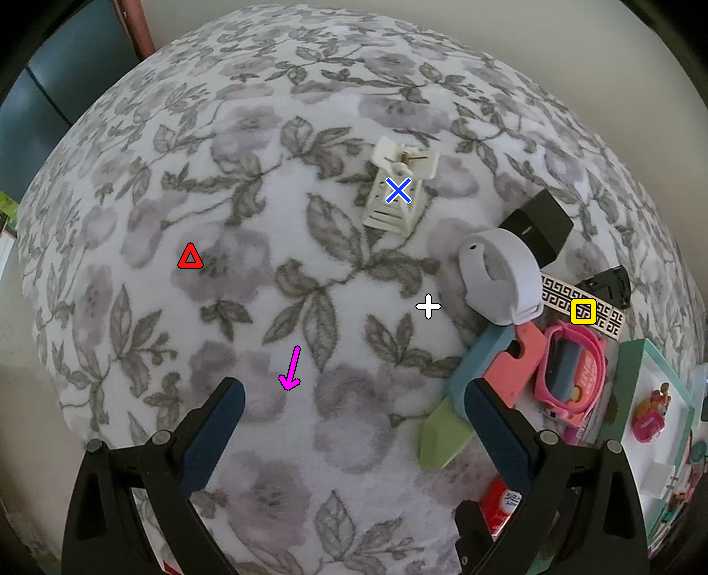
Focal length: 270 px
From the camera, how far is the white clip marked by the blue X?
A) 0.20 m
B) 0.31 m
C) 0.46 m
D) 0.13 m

D)

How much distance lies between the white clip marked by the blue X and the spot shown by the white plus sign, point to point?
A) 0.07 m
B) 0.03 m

A)

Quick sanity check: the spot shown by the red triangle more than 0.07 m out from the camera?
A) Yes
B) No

A)

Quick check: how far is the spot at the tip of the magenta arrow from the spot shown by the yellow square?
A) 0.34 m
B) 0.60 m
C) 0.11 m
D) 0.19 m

D)

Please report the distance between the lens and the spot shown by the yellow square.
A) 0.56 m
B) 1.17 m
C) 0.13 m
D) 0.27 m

C)

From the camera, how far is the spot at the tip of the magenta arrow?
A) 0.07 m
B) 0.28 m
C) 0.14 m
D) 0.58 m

C)

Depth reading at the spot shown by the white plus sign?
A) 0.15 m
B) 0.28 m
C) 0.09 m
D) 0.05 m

A)

